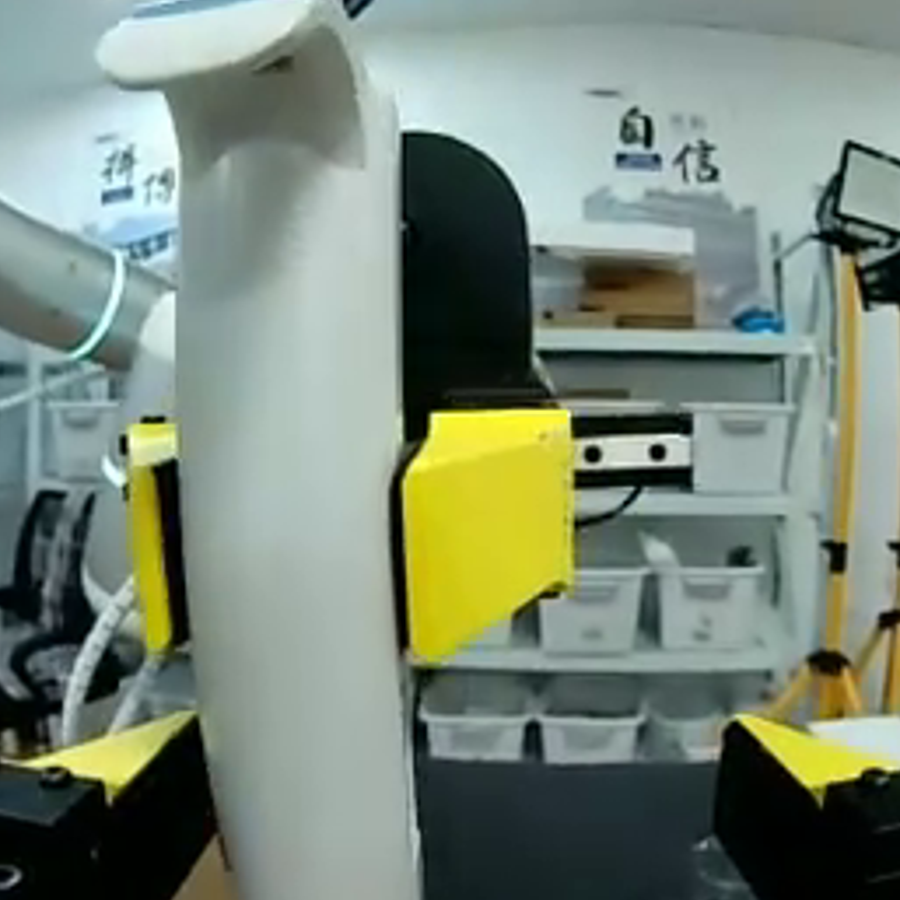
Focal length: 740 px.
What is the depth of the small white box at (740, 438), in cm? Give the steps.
Real size ≈ 22.8 cm
Endpoints: (740, 404), (740, 492)
Apparent size = 492 - 404 = 88 px
Depth = focal length · real size / apparent size = 740 · 22.8 / 88 = 191.7 cm
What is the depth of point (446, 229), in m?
0.183
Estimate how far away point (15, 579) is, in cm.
187.4
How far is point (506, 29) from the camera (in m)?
2.376
